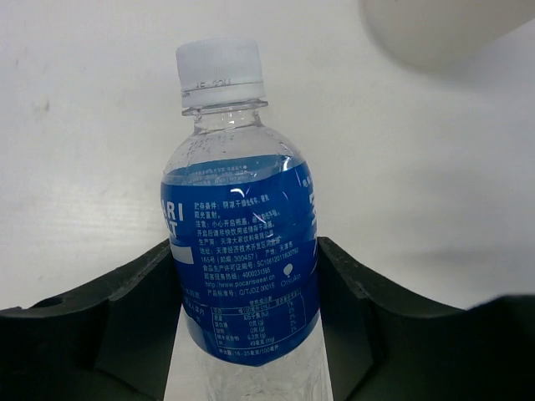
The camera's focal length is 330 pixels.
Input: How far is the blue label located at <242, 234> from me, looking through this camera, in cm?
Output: About 10.1cm from the camera.
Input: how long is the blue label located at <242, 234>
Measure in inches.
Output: Around 2.8in, longest side.
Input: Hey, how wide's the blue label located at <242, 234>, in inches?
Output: 1.9in, roughly.
